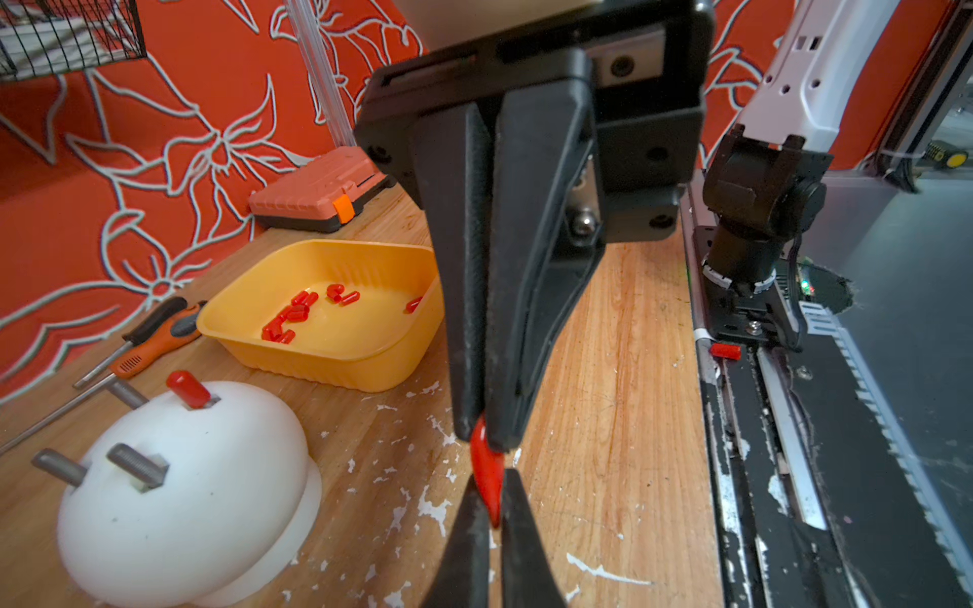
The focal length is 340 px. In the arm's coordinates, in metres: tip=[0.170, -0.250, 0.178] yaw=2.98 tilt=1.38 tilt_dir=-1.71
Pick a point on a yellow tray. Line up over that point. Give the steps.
Yellow tray: pixel (366, 328)
Going straight down, the gripper lands at: (492, 487)
Error right in the image ≈ -0.171 m
Error up in the image ≈ 0.252 m
Image right, in the arm's axes = (cos(yaw), sin(yaw)) = (cos(2.98), sin(2.98)) = (-0.987, 0.161)
Image up, in the arm's axes = (-sin(yaw), cos(yaw)) = (-0.161, -0.987)
Move = error right × image right + error up × image up = -0.171 × (-0.987, 0.161) + 0.252 × (-0.161, -0.987) = (0.128, -0.276) m
Target = tip + move = (0.170, -0.250) + (0.128, -0.276) = (0.298, -0.526) m
Distance to move = √(0.128² + (-0.276)²) = 0.304 m
Lined up before the move (within 0.02 m)? 0.304 ≥ 0.02, so no
